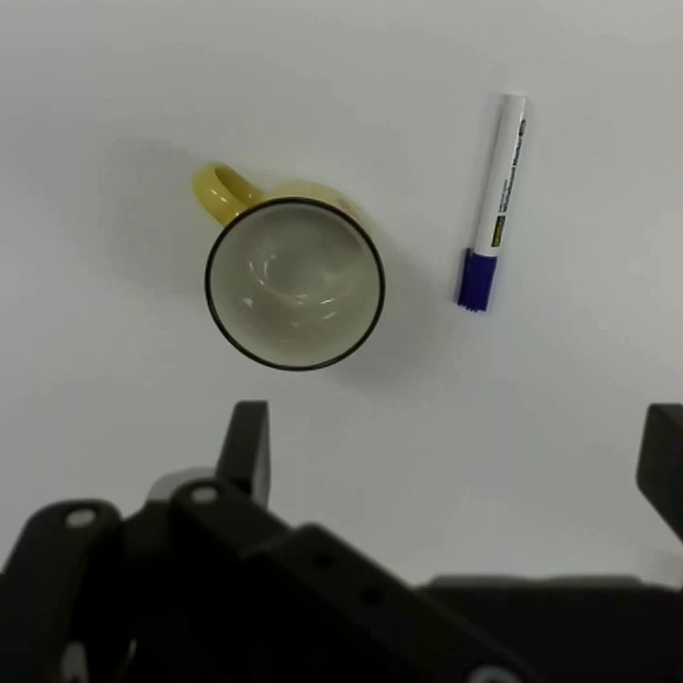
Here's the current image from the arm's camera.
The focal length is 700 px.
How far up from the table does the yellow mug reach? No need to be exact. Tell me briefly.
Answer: I'd say 9 centimetres.
